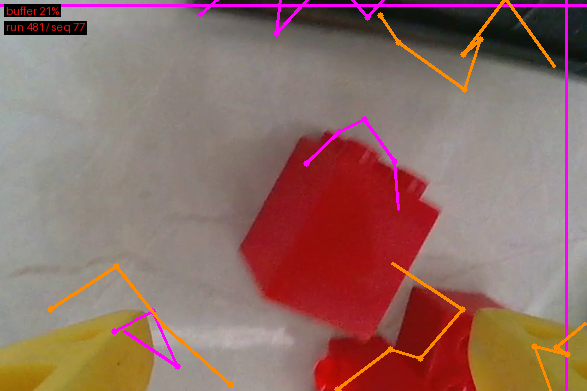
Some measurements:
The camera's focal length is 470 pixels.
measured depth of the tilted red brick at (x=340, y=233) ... 4.3 inches
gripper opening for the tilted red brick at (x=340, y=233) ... 1.7 inches
